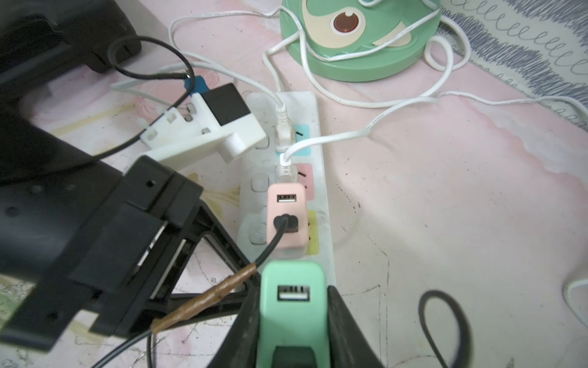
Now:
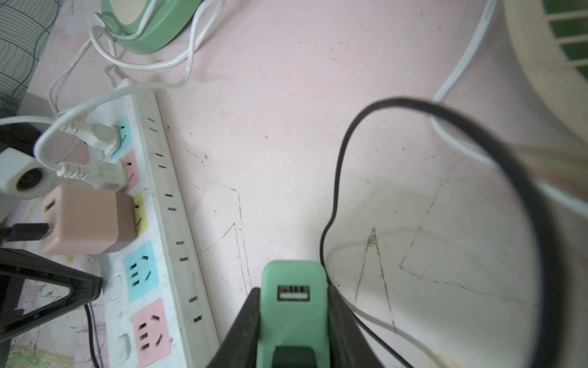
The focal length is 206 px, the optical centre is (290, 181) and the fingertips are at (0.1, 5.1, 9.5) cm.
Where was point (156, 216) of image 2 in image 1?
[331, 248]
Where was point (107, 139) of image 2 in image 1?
[292, 140]
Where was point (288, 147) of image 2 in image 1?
[445, 246]
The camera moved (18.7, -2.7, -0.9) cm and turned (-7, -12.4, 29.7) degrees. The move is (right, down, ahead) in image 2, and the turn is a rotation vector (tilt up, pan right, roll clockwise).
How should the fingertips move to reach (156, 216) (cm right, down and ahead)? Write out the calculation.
Match in image 1: (331, 248)
Lens distortion: small
Without the rotation = (331, 248) rotated by (7, 12.4, -29.7) degrees = (401, 184)
Shift in x = 401 - 156 = 245 px
Pixels from centre = 401 - 290 = 111 px
Depth = (focal length * move right - pixels from centre * move ahead) / shift = (206 * 18.7 - 111 * (-0.9)) / 245 = (3852.2 - (-99.9)) / 245 = 3952.1 / 245 = 16.1 cm
Right of the camera: about -10.5 cm
Down from the camera: about 2.5 cm
From the fingertips = (right, down, depth) - fingertips = (-10.5, 2.5, 16.1) - (0.1, 5.1, 9.5) = (-10.6, -2.6, 6.6) cm
Between the fingers? no
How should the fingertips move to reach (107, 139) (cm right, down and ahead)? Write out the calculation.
Match in image 1: (292, 140)
Lens distortion: small
Without the rotation = (292, 140) rotated by (7, 12.4, -29.7) degrees = (308, 106)
Shift in x = 308 - 107 = 201 px
Pixels from centre = 308 - 290 = 18 px
Depth = (focal length * move right - pixels from centre * move ahead) / shift = (206 * 18.7 - 18 * (-0.9)) / 201 = (3852.2 - (-16.2)) / 201 = 3868.4 / 201 = 19.2 cm
Right of the camera: about -17.2 cm
Down from the camera: about -3.7 cm
From the fingertips = (right, down, depth) - fingertips = (-17.2, -3.7, 19.2) - (0.1, 5.1, 9.5) = (-17.3, -8.8, 9.7) cm
Between the fingers? no
